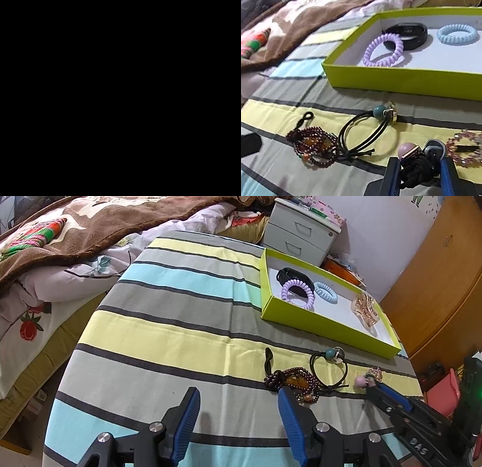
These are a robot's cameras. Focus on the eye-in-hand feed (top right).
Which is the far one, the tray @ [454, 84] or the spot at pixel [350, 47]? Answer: the spot at pixel [350, 47]
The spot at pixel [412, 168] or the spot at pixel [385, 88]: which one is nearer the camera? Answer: the spot at pixel [412, 168]
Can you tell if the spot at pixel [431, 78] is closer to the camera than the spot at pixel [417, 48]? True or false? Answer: true
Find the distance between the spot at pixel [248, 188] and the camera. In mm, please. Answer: 190mm
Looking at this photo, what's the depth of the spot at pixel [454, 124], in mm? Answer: 155mm
